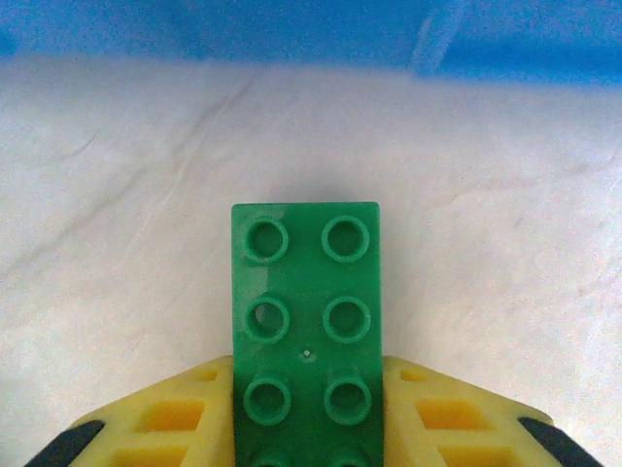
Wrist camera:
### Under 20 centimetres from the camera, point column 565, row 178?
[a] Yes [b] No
[a] Yes

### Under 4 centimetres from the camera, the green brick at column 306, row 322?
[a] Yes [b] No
[b] No

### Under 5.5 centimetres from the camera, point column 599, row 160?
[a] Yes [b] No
[b] No

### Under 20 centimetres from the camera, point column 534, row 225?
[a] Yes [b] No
[a] Yes

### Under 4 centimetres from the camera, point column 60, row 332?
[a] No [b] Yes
[a] No

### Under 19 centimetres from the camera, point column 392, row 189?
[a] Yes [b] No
[a] Yes

